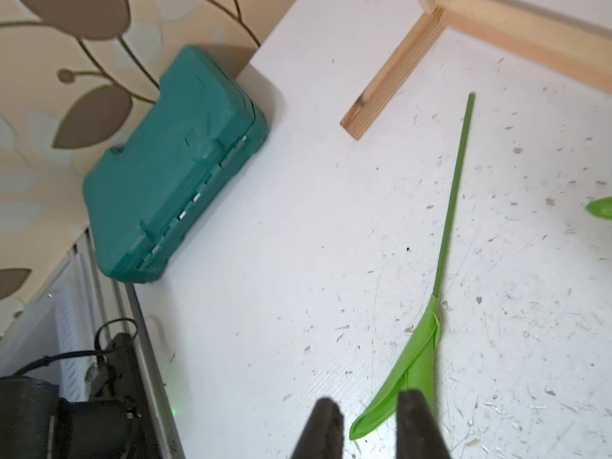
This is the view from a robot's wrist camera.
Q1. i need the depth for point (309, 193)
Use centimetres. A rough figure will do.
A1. 37

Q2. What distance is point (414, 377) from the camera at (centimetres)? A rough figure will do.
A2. 25

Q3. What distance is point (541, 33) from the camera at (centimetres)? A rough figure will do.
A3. 23

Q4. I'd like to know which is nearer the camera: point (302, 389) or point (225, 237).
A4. point (302, 389)

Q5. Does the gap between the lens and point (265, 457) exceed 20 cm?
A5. yes

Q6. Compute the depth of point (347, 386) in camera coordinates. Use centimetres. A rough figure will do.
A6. 29

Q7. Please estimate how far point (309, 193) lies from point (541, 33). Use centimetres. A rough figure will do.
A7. 23

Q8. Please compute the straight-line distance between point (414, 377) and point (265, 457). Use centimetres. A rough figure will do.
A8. 15

